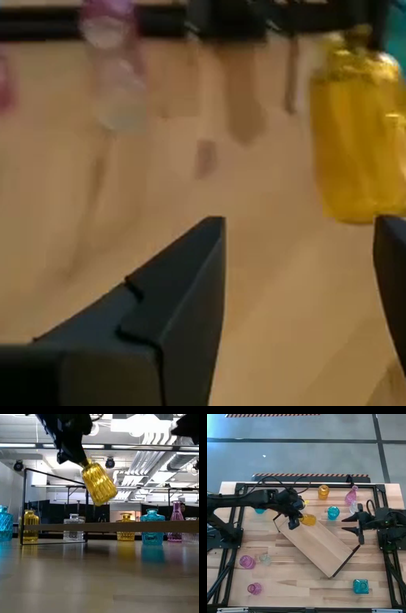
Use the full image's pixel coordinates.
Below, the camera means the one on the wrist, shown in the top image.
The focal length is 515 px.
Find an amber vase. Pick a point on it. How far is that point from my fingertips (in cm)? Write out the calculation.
Where the fingertips would meet: pixel (306, 236), depth ≈ 10.9 cm
Amber vase: pixel (364, 148), depth ≈ 28.5 cm
Ahead = object depth − fingertip depth = 28.5 − 10.9 = 17.6 cm
Right of the fingertips ≈ 4.9 cm
Down from the fingertips ≈ -1.9 cm
Distance = √(ahead² + right² + down²) = √(17.6² + 4.9² + (-1.9)²) = 18.4 cm
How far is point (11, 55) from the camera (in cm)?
66.6
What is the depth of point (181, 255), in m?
0.082
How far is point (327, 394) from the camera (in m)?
0.293
